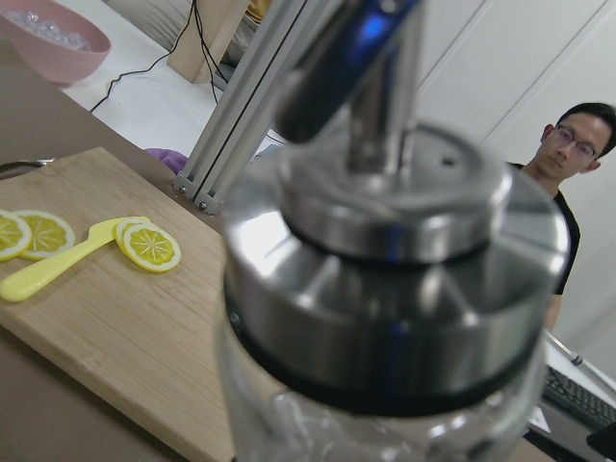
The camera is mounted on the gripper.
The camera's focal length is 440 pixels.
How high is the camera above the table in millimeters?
The camera is at 311 mm.

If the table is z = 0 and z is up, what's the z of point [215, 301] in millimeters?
It's 22 mm up.

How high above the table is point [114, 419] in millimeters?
It's 0 mm up.

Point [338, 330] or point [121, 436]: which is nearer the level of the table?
It's point [121, 436].

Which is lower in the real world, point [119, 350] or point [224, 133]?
Point [119, 350] is lower.

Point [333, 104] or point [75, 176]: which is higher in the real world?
It's point [333, 104].

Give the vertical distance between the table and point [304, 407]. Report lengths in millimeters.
It's 172 mm up.

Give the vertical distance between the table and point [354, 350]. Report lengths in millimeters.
It's 208 mm up.

